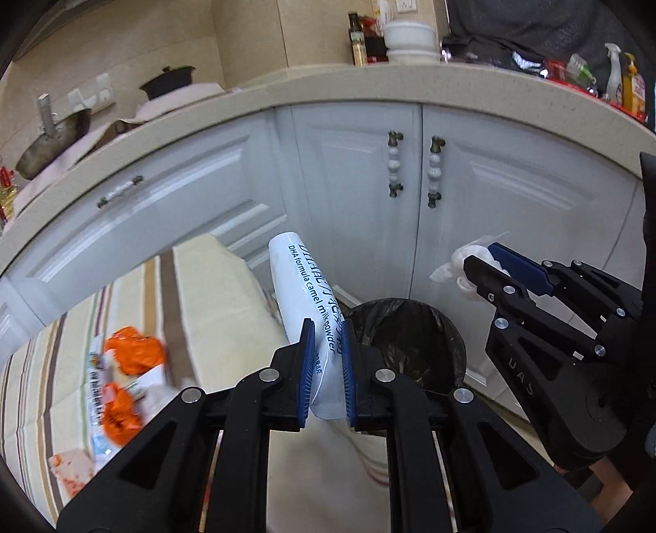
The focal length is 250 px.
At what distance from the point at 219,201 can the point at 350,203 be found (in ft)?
1.050

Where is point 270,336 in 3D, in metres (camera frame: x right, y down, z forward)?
(-0.056, 0.067, 0.229)

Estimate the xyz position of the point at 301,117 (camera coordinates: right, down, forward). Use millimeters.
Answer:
(-64, -342, 514)

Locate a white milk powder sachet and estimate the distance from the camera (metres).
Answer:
(306, 295), 0.140 metres

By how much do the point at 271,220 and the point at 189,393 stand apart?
2.244ft

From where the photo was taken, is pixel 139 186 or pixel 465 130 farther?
pixel 139 186

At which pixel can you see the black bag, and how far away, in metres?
(414, 345), 0.520 metres

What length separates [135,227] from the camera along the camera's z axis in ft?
1.431

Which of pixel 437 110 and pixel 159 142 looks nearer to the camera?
pixel 437 110

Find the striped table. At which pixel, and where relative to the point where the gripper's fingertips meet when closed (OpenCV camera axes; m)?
(205,312), offset (-0.137, 0.018, 0.124)

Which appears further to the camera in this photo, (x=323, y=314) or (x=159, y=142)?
(x=159, y=142)

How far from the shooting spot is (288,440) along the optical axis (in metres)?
0.148

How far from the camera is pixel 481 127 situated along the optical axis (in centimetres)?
26.1

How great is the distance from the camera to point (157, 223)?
475 mm

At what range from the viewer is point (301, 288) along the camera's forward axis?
14.4 centimetres

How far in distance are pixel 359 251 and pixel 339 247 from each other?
8.2 cm

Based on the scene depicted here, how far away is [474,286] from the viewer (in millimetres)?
150

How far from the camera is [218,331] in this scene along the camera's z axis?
0.761ft

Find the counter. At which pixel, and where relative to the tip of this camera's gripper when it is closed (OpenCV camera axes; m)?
(369, 88), offset (0.064, -0.314, 0.196)

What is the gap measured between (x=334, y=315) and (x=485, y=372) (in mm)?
572

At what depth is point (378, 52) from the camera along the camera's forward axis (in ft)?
1.978
